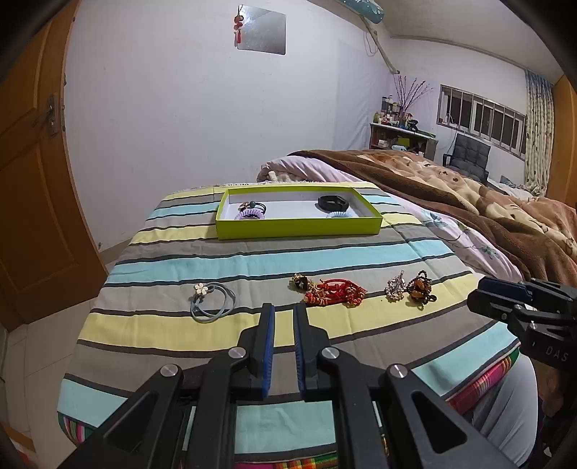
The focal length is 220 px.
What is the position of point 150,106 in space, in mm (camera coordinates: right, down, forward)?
(-751, -807, 859)

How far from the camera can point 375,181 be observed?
30.01 inches

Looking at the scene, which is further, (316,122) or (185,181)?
(316,122)

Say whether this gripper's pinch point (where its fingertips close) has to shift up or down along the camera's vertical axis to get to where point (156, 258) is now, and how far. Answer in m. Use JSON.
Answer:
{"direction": "up", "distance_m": 0.026}

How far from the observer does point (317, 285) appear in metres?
0.253

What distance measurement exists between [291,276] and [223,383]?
225 mm

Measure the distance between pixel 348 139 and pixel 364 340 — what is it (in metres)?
2.289

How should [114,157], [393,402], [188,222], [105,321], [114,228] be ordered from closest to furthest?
[393,402] → [105,321] → [188,222] → [114,157] → [114,228]

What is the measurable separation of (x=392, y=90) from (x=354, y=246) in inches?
114.60

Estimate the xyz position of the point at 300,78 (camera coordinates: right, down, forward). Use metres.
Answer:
(0.112, -1.352, 1.339)

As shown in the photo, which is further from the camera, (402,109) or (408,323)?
(402,109)

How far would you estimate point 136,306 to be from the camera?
0.223 metres

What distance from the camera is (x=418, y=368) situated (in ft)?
0.555

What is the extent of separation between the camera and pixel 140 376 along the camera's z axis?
154mm

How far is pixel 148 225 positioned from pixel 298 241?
0.301m

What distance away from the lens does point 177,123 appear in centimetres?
101.9

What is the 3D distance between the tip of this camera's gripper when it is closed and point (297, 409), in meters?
0.095

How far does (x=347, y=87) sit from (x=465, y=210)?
179.3 cm

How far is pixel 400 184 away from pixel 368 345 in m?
0.733

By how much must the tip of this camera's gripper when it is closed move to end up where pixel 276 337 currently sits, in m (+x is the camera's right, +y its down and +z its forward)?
(-0.009, 0.050, 0.079)

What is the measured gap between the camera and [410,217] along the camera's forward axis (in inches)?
17.30

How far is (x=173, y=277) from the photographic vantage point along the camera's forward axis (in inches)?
10.69

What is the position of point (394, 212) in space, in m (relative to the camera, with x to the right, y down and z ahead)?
(0.240, -0.088, 0.446)

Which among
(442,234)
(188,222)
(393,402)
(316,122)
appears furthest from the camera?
(316,122)

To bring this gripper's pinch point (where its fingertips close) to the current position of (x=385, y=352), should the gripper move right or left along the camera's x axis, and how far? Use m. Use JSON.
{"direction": "right", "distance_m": 0.100}

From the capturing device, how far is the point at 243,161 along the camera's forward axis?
4.737 ft
